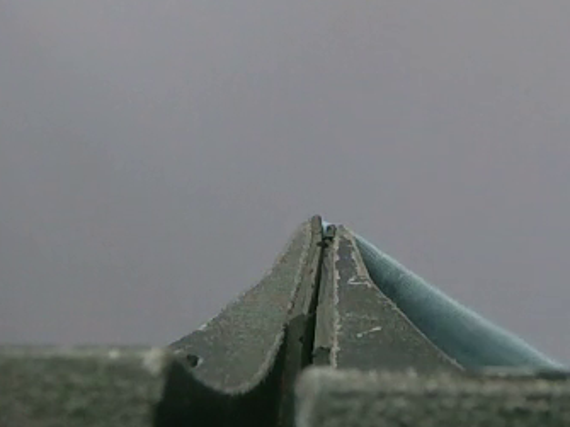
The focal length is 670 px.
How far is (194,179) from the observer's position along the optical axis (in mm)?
847

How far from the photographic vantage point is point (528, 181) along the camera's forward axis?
0.960 m

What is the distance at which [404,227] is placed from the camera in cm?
92.6

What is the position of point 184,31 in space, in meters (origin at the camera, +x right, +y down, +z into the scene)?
(-0.122, -0.223, 0.813)

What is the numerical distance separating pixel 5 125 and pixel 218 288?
0.319m

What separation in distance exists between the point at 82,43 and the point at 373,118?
0.375 meters

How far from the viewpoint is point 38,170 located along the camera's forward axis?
0.805 m

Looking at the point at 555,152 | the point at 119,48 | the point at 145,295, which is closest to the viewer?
the point at 119,48

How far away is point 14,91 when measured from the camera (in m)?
0.784

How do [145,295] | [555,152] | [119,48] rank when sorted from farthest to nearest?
[555,152], [145,295], [119,48]

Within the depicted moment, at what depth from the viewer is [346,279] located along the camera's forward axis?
107 mm

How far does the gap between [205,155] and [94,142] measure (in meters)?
0.131

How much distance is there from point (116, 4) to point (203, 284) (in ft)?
1.181

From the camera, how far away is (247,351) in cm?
8.0

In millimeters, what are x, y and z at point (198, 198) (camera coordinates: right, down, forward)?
(-107, -20, 852)

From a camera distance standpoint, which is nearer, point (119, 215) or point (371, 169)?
point (119, 215)

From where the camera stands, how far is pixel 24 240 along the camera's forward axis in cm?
81.5

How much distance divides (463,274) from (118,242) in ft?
1.579

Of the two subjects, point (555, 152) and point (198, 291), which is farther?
point (555, 152)

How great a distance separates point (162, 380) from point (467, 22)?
93.5cm

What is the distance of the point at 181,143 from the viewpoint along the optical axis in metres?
0.835

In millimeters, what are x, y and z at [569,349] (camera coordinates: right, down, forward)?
(449, 216, 1030)

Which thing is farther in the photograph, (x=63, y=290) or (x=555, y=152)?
(x=555, y=152)
